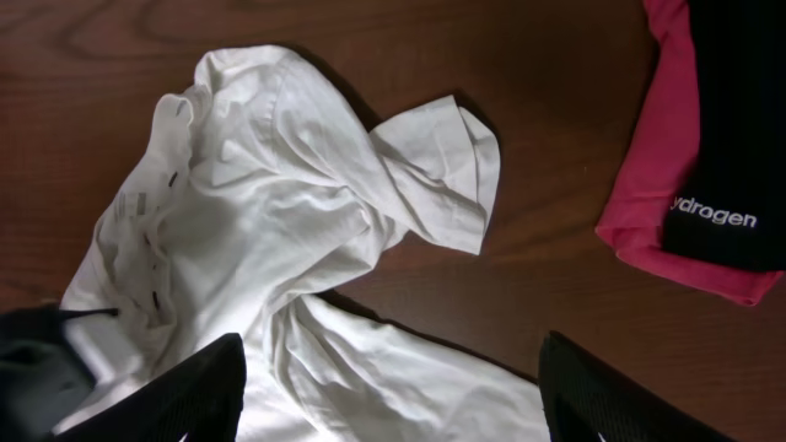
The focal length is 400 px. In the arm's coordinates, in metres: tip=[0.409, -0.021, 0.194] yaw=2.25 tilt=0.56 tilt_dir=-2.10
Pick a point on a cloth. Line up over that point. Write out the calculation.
Cloth: pixel (268, 198)
Where the gripper would land: (449, 293)
Error right in the image ≈ -0.147 m
Error up in the image ≈ 0.072 m
Image right, in the arm's axes = (cos(yaw), sin(yaw)) = (cos(2.25), sin(2.25)) = (-0.628, 0.778)
Image up, in the arm's axes = (-sin(yaw), cos(yaw)) = (-0.778, -0.628)
Move = error right × image right + error up × image up = -0.147 × (-0.628, 0.778) + 0.072 × (-0.778, -0.628) = (0.036, -0.160) m
Target = tip + move = (0.409, -0.021) + (0.036, -0.160) = (0.445, -0.181) m
Distance to move = √(0.036² + (-0.160)²) = 0.164 m
Lined up to begin with (within 0.02 m)? 0.164 ≥ 0.02, so no
